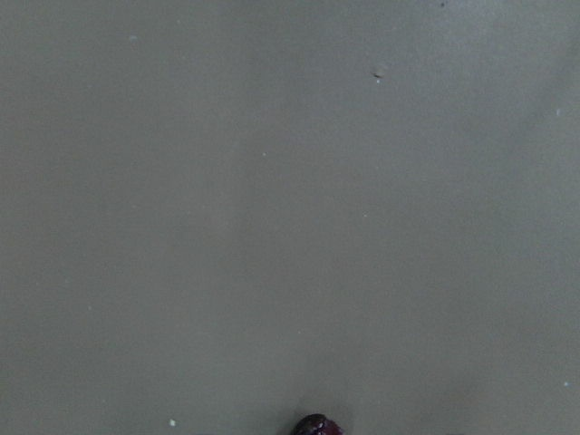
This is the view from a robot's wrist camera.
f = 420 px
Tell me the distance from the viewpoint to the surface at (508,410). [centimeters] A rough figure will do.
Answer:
20 cm
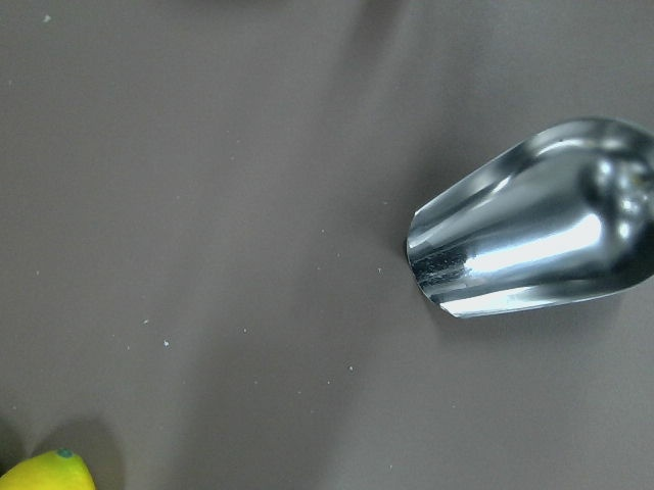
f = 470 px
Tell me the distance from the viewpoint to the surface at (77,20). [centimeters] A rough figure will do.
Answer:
34 cm
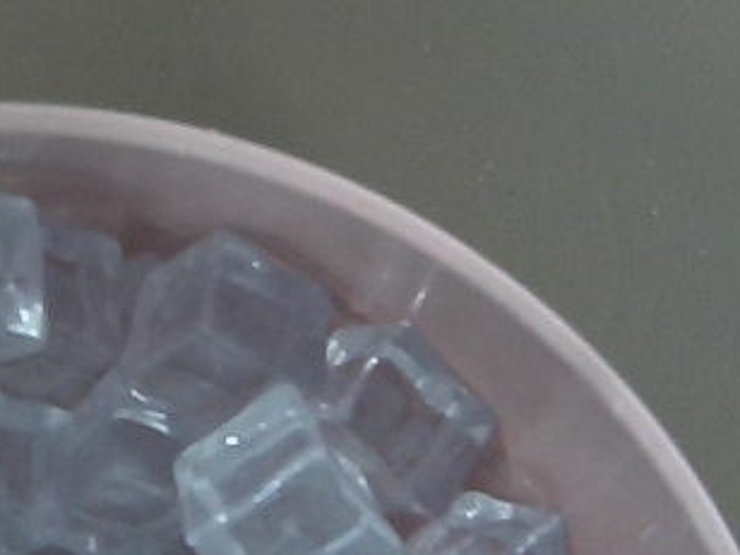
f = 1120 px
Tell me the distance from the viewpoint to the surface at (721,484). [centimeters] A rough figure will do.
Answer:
25 cm
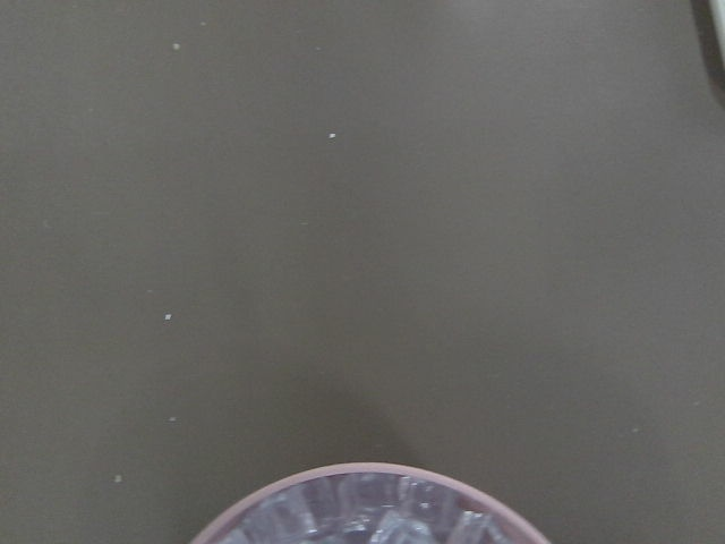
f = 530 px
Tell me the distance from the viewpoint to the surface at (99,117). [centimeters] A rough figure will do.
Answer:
34 cm
